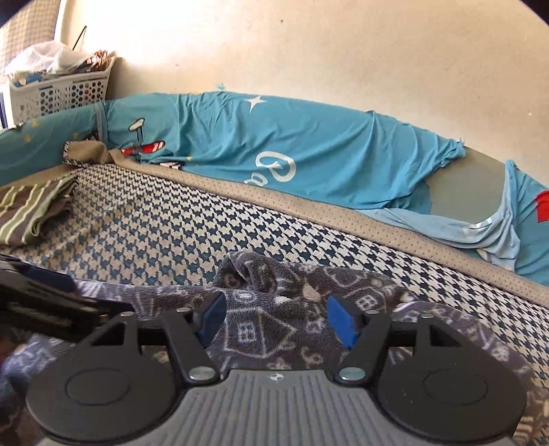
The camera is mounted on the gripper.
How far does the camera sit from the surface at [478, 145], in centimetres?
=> 32.6 cm
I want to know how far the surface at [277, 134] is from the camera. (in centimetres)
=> 40.0 cm
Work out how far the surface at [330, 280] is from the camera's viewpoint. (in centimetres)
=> 20.1 cm
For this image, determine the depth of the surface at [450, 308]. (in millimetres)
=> 169 mm
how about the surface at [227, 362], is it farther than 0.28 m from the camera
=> No
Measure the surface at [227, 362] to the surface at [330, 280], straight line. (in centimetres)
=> 10.4 cm
